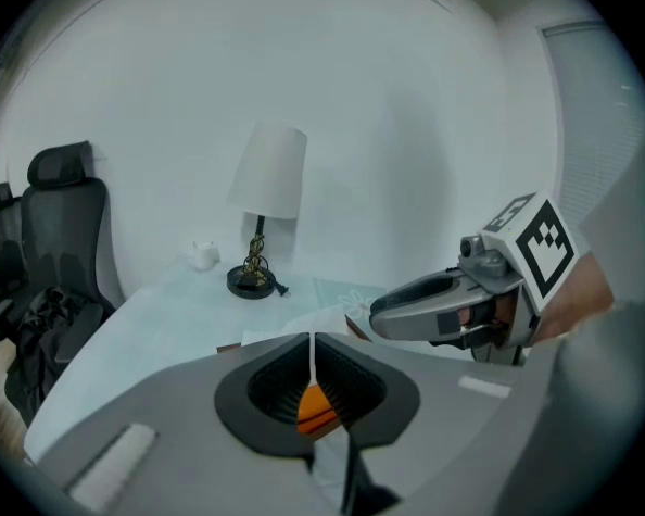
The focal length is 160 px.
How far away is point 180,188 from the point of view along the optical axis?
1.193 feet

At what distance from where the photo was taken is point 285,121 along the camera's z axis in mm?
353

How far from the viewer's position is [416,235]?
1.810 feet

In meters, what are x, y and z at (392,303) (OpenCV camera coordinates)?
(0.079, 0.051, 0.174)

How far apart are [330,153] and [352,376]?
0.485 m

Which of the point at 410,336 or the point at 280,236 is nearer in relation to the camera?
the point at 410,336

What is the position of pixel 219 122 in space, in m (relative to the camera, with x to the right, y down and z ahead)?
(-0.273, -0.368, 0.319)

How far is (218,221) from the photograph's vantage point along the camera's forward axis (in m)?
0.423

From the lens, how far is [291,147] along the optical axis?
269 millimetres

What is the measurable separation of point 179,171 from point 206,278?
32.5cm

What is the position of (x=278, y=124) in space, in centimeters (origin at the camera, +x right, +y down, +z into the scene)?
(-7.8, -24.4, 24.4)

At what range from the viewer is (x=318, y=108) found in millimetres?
352

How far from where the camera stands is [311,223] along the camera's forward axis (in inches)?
18.76

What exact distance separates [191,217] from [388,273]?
690mm

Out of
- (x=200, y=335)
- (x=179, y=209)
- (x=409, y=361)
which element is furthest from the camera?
(x=179, y=209)

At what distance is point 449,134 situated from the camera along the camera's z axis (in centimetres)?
41.4

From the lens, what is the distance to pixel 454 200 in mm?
518

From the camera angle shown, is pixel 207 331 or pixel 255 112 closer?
pixel 207 331

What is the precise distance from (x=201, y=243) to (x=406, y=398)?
0.518 m

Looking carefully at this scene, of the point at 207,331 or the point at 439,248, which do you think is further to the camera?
the point at 439,248

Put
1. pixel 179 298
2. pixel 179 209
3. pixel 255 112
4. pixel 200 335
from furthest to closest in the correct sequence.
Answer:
1. pixel 179 209
2. pixel 255 112
3. pixel 179 298
4. pixel 200 335

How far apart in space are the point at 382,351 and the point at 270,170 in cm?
30.8

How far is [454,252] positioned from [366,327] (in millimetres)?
561
